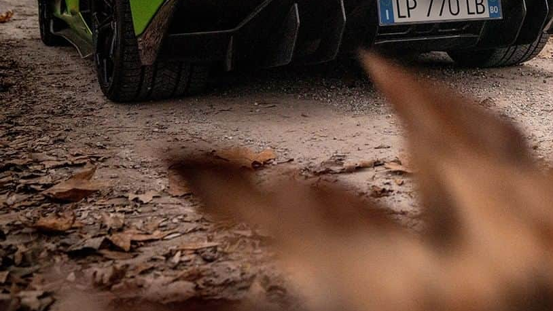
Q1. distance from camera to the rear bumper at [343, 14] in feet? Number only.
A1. 13.5

